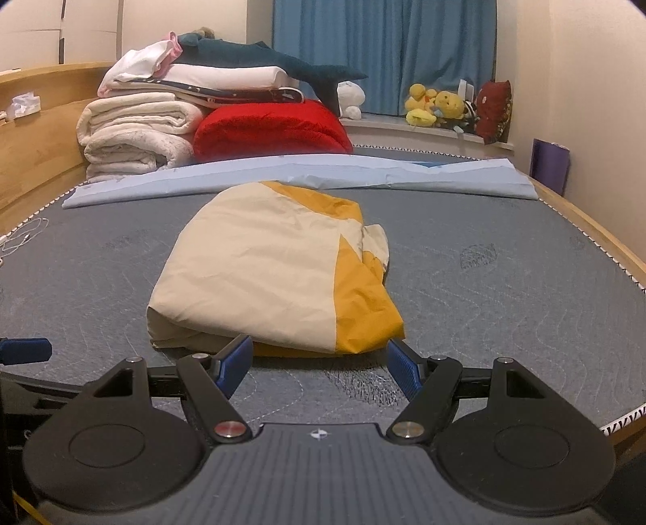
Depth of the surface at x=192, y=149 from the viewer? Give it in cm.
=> 102.6 cm or so.
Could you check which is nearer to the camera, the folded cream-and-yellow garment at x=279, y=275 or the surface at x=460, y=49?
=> It looks like the folded cream-and-yellow garment at x=279, y=275 is nearer.
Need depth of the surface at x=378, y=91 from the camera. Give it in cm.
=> 188.5 cm from the camera.
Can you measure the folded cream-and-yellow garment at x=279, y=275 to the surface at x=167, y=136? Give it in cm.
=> It comes to 92.5 cm.
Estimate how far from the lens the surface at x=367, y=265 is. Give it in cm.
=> Roughly 46.5 cm.
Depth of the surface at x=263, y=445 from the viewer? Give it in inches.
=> 2.0 in.
